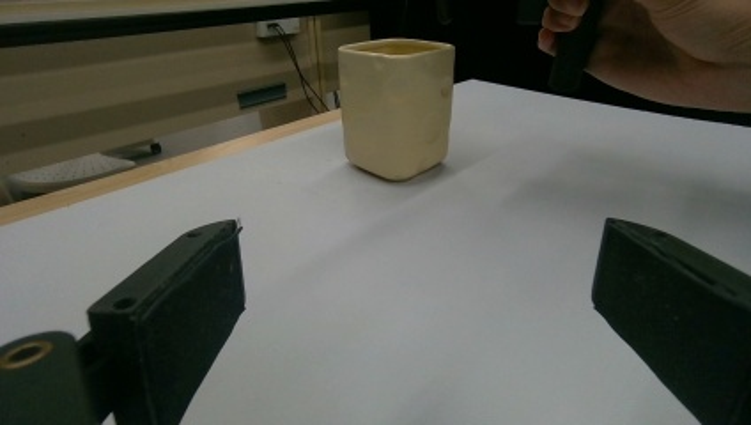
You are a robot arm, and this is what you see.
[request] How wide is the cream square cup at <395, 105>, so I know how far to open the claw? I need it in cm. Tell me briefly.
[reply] The width across the cream square cup at <395, 105> works out to 9.8cm.
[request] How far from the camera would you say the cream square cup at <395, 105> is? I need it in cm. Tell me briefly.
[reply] The cream square cup at <395, 105> is at a depth of 30.6cm.
